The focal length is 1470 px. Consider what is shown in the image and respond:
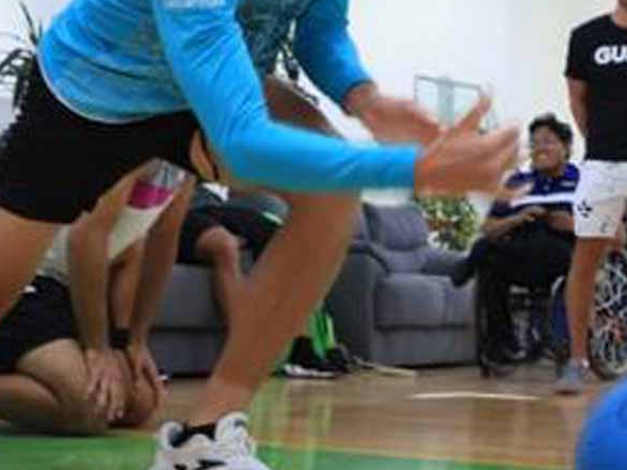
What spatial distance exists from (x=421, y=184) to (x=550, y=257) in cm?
592

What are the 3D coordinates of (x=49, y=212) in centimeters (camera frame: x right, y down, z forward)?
(-46, -4, 269)

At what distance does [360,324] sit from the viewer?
7.87m

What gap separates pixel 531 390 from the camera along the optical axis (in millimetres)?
6475

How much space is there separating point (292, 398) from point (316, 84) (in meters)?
3.01

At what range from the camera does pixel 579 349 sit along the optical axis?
631 centimetres

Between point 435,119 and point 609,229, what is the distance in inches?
147

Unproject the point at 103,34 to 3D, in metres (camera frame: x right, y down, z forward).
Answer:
(-0.36, -0.35, 2.58)

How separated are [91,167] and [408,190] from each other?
883 millimetres

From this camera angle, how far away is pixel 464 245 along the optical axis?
1519 cm

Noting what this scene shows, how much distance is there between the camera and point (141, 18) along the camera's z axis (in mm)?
2541

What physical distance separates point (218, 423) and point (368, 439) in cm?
142

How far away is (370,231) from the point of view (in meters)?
8.62

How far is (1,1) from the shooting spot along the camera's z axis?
2340 centimetres

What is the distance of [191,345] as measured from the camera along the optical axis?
6.90 m

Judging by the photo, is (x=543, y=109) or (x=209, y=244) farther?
(x=543, y=109)

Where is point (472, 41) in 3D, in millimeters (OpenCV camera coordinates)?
(2440, -2976, 22306)

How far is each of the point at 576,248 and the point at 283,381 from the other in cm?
148

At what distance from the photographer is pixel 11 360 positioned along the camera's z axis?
4.08 meters
